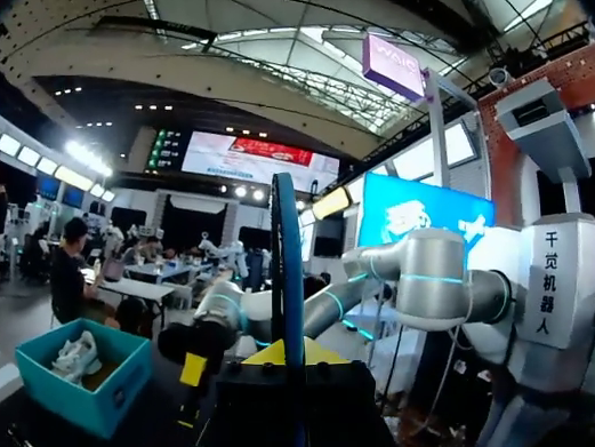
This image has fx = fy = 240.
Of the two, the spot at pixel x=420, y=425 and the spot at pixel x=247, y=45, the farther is the spot at pixel x=247, y=45.
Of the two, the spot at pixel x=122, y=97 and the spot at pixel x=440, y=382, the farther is the spot at pixel x=122, y=97.
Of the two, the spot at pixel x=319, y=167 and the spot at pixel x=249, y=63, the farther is the spot at pixel x=319, y=167.
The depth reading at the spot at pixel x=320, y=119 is five hundred eighty-one centimetres.
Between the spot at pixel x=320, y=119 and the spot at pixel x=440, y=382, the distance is five hundred ninety-five centimetres.
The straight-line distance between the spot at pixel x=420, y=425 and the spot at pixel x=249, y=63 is seven hundred thirty-nine centimetres.
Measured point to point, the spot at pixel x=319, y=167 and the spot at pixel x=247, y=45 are three hundred ninety-seven centimetres apart.
